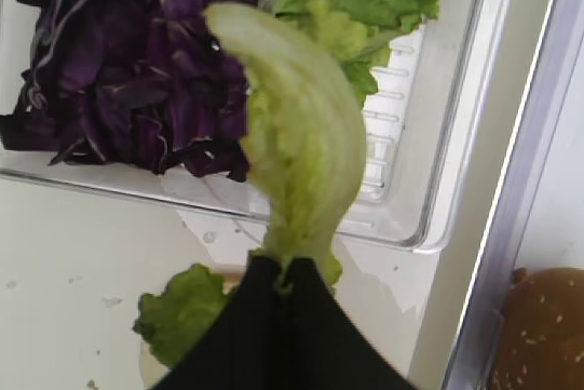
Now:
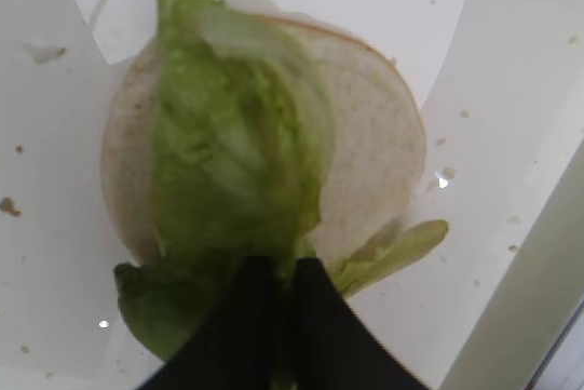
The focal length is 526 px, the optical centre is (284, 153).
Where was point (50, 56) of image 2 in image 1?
[114, 305]
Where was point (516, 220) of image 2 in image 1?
hidden
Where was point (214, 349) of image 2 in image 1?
on the gripper
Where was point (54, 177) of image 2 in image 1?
[116, 369]
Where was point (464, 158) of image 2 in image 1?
hidden
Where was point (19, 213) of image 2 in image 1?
out of view
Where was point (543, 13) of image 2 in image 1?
[373, 257]
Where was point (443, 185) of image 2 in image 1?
hidden
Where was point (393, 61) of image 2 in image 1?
hidden
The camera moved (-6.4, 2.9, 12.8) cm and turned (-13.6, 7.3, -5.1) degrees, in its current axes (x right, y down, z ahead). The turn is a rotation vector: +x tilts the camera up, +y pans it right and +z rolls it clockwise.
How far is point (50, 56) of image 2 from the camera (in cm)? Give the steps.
In image 1: (114, 305)
Lens distortion: small
Corrected for the turn = (114, 305) rotated by (13.6, -7.3, 5.1) degrees = (36, 162)
Disparity in y = 162 - 56 = 106 px
Pixels from centre = 162 - 153 = 9 px
Depth = (focal length * move down - pixels from centre * move ahead) / disparity = (526 * 2.9 - 9 * 12.8) / 106 = (1525.4 - 115.2) / 106 = 1410.2 / 106 = 13.3 cm
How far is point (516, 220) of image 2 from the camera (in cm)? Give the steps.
In image 1: hidden, so can't triangulate
Estimated depth ~ 17.5 cm
